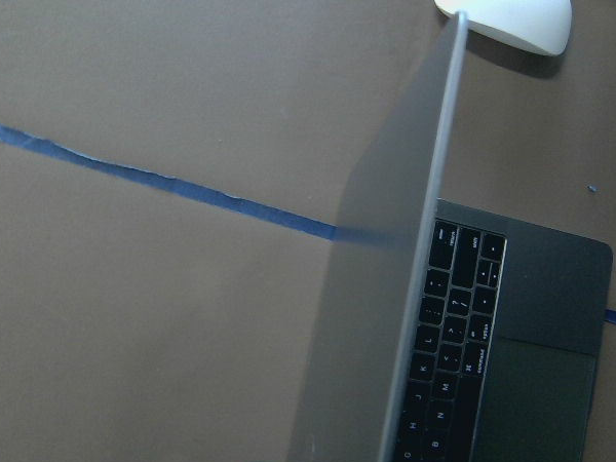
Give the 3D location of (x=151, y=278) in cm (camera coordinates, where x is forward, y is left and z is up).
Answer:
(29.4, 9.6, -2.9)

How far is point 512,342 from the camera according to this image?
0.324 meters

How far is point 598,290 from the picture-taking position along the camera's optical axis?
34.6cm

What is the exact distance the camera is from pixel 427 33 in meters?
0.343

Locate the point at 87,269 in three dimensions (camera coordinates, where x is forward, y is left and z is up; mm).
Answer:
(287, 132, -23)

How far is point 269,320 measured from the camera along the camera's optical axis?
12.09 inches

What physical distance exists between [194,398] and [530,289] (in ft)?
0.773

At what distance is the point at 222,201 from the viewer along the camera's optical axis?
0.305 meters

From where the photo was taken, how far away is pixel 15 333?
0.277 m

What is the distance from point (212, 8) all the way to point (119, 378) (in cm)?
23.9

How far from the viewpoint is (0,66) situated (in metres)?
0.282

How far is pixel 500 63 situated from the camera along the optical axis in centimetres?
35.4

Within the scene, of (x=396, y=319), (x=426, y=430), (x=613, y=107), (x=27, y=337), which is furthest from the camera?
(x=613, y=107)

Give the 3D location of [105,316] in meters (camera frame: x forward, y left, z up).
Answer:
(0.287, 0.121, -0.051)

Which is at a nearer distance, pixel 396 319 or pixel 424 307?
pixel 396 319

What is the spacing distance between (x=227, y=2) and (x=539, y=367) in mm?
323

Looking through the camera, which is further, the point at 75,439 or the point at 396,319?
the point at 75,439

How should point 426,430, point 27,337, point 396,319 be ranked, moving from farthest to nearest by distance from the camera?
1. point 426,430
2. point 27,337
3. point 396,319

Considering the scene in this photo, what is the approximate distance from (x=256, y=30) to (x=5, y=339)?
0.798 ft

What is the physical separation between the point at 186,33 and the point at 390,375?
0.872 ft

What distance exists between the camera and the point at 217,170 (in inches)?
12.04

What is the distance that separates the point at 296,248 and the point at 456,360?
12.8 centimetres

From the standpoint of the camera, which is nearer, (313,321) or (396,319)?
(396,319)
